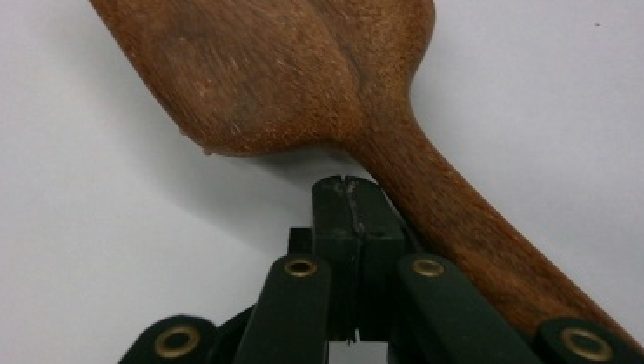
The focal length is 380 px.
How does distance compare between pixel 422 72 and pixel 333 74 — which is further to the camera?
pixel 422 72

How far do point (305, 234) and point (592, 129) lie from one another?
0.103 meters

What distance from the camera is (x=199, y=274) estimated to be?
0.369 ft

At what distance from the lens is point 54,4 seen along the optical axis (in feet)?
0.496

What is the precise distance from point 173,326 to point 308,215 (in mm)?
65

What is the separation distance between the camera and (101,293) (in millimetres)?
112

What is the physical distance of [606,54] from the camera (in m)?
0.134

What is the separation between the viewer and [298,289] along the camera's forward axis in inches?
2.42

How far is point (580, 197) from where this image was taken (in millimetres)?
117

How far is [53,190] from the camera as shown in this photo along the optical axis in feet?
0.402

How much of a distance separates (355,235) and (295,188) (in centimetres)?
5.1

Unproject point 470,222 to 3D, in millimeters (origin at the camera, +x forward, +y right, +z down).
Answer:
(86, 34, 9)

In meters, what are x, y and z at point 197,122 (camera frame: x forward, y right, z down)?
(0.094, -0.031, -0.015)

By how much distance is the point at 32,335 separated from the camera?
10.8 cm

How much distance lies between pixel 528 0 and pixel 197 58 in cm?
12.5

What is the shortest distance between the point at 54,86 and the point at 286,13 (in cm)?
10.1

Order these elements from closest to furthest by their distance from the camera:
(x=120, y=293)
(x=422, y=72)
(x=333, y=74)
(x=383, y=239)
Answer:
(x=383, y=239), (x=333, y=74), (x=120, y=293), (x=422, y=72)

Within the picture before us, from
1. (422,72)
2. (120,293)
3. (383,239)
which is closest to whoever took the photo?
(383,239)

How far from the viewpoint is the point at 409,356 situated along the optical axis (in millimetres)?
65

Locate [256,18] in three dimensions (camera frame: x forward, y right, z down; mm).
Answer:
(93, -16, -41)

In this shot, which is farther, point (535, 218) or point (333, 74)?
point (535, 218)

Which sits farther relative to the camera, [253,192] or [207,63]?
[253,192]

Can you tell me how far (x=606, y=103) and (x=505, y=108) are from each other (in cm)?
3.3
